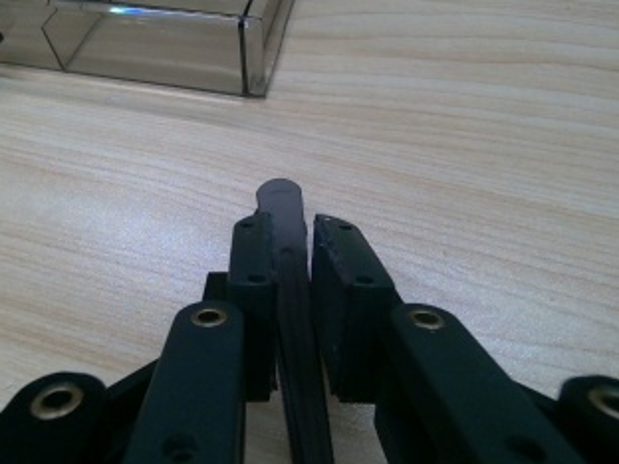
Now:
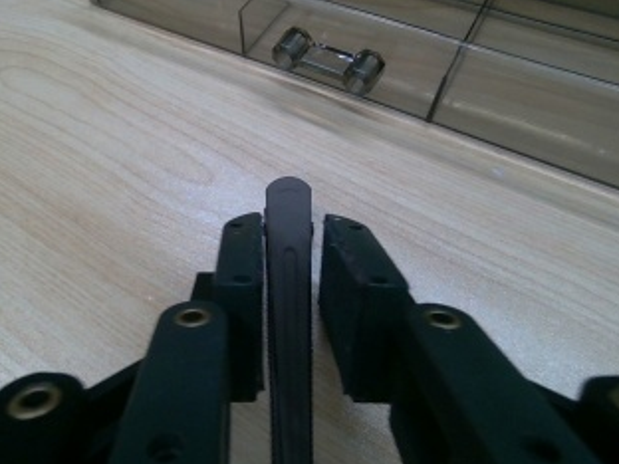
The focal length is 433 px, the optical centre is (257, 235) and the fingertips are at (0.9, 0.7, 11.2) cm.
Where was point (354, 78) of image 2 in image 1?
out of view
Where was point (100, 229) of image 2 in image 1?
out of view
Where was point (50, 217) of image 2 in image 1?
out of view
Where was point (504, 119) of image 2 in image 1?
[128, 58]
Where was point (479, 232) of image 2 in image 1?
[90, 147]
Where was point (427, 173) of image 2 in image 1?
[56, 111]
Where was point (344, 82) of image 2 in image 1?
out of view
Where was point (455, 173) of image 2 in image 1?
[81, 107]
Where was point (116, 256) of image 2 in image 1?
out of view
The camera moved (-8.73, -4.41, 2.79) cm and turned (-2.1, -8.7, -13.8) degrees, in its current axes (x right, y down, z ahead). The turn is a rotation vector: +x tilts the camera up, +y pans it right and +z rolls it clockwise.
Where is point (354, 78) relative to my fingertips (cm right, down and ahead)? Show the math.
In image 1: out of view, so can't triangulate
Estimated depth: about 12.9 cm
Right of the camera = (x - centre x) * depth / focal length = (354 - 257) * 12.9 / 433 = 2.9 cm
Down from the camera = (y - centre y) * depth / focal length = (78 - 235) * 12.9 / 433 = -4.7 cm
Offset = (right, down, depth) - fingertips = (2.9, -4.7, 12.9) - (0.9, 0.7, 11.2) = (2.0, -5.4, 1.7) cm
Between the fingers? no
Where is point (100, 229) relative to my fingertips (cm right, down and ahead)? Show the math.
In image 1: out of view, so can't triangulate
Estimated depth: about 12.8 cm
Right of the camera = (x - centre x) * depth / focal length = (100 - 257) * 12.8 / 433 = -4.6 cm
Down from the camera = (y - centre y) * depth / focal length = (229 - 235) * 12.8 / 433 = -0.2 cm
Offset = (right, down, depth) - fingertips = (-4.6, -0.2, 12.8) - (0.9, 0.7, 11.2) = (-5.5, -0.9, 1.6) cm
Between the fingers? no
